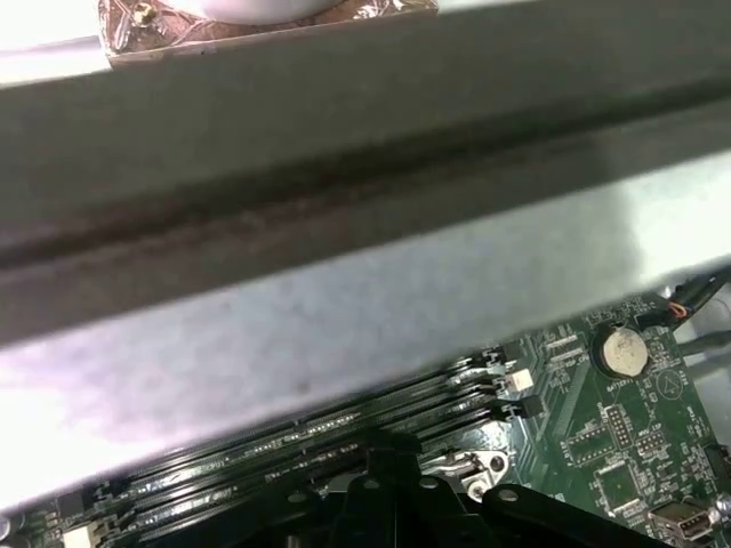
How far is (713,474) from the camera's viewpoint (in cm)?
18.7

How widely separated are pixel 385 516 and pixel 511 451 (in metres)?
0.099

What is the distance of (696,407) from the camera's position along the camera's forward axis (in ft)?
0.629

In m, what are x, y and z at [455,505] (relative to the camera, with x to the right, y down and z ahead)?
(0.020, 0.050, 0.099)

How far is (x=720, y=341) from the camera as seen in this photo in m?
0.217

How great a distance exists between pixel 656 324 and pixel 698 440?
0.171 feet

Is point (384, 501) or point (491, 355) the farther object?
point (491, 355)

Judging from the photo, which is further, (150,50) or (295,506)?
(150,50)

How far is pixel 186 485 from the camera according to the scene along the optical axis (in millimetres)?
154

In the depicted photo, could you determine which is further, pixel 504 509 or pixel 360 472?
pixel 360 472

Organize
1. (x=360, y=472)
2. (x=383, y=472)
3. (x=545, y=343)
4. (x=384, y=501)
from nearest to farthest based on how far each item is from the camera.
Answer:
(x=384, y=501) < (x=383, y=472) < (x=360, y=472) < (x=545, y=343)

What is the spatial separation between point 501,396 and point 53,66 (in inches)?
9.22

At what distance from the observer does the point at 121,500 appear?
14.5 centimetres

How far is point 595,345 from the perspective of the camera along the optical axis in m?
0.188

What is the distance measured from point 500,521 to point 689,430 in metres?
0.135

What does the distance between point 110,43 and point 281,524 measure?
208 millimetres

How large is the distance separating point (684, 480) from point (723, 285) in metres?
0.103

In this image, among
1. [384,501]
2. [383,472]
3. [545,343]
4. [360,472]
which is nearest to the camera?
[384,501]

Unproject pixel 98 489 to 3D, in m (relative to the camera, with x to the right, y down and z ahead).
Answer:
(-0.083, 0.065, 0.139)

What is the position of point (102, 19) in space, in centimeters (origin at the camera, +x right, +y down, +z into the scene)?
(-11.6, -11.6, 19.8)

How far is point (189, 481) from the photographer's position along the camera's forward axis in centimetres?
15.4

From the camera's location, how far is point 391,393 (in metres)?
0.169

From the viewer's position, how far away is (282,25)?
210 millimetres
